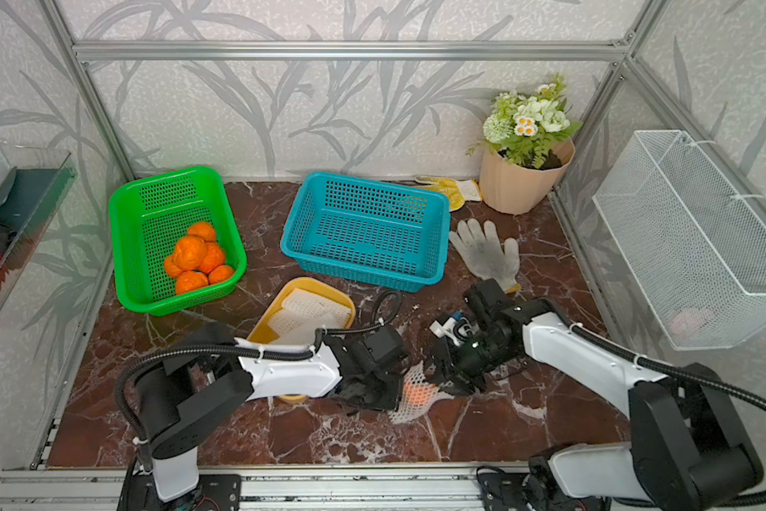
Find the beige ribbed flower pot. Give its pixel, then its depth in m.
(508, 186), 1.075 m
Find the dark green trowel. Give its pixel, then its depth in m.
(37, 196), 0.700 m
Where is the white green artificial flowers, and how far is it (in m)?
(530, 129), 0.883 m
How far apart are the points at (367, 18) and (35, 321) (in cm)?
90.7
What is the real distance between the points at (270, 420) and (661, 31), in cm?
108.7
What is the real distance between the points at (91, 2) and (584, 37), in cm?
103.0
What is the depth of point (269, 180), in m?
1.24
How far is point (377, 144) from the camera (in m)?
1.19
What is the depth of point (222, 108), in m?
1.09
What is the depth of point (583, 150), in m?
1.15
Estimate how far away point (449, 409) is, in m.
0.85
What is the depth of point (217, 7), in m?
0.91
